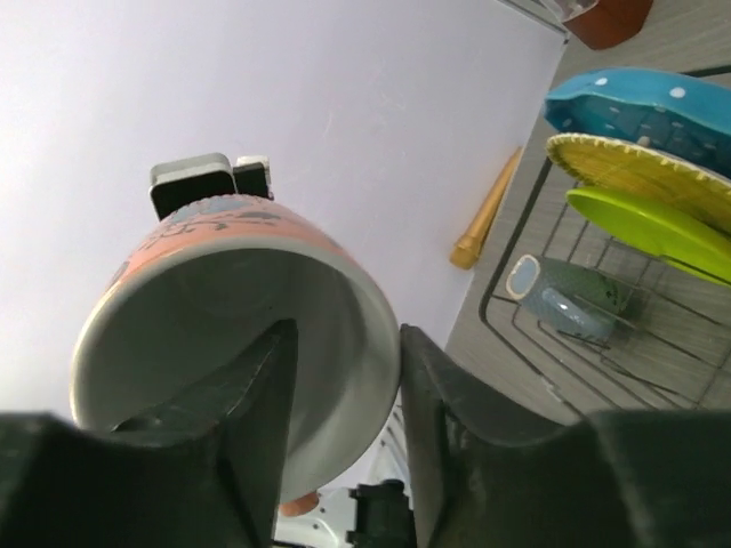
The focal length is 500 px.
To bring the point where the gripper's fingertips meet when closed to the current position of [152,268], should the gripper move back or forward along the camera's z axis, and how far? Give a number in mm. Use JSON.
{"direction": "back", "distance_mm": 40}

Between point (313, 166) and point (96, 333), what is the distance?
0.715 metres

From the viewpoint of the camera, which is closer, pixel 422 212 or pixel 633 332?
pixel 633 332

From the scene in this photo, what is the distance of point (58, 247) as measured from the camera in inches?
29.08

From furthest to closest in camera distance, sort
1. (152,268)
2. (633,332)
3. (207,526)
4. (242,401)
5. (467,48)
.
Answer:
(467,48), (633,332), (152,268), (242,401), (207,526)

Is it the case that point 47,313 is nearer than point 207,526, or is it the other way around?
point 207,526

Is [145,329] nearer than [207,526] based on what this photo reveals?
No

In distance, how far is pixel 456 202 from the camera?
2.843ft

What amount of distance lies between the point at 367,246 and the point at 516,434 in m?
0.781

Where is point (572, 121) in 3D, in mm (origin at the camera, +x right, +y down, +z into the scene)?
(161, -119, 386)

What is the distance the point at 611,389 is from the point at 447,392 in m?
0.452

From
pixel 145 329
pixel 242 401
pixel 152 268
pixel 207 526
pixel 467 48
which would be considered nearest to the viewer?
pixel 207 526

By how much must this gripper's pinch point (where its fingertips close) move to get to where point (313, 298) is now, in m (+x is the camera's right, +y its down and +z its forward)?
(-0.013, -0.008, 0.036)

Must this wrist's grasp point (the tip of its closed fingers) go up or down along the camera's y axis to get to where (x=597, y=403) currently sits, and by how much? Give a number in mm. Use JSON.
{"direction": "down", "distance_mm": 109}

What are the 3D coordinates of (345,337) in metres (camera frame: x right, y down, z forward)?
(-0.007, 0.021, 0.161)

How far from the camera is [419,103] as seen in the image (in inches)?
32.25

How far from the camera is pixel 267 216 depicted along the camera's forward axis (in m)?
0.138

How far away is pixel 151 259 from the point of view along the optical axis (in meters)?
0.111

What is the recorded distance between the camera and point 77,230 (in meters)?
0.740

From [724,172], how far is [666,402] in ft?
0.667

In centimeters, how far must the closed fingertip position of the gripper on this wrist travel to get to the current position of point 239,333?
7.2

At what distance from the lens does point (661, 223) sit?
1.058 feet

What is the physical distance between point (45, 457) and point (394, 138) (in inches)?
32.49

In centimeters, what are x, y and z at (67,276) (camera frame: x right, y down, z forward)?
(-46.1, 0.4, 75.0)

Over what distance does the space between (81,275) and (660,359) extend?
2.536 feet

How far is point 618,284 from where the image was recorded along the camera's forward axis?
47.6 centimetres

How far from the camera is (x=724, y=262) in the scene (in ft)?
1.067
